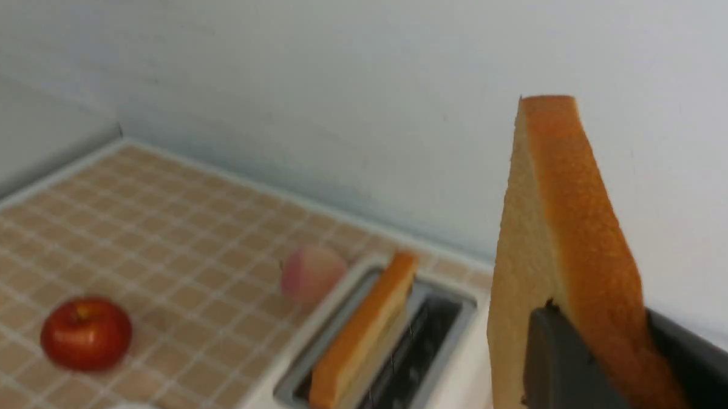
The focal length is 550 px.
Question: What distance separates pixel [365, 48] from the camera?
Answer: 63.3cm

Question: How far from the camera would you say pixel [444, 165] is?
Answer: 66.2cm

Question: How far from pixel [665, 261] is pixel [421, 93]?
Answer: 31.7cm

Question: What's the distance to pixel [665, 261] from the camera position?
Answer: 57.2cm

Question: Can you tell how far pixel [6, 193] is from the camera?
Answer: 87.9cm

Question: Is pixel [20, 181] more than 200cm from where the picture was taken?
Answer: no

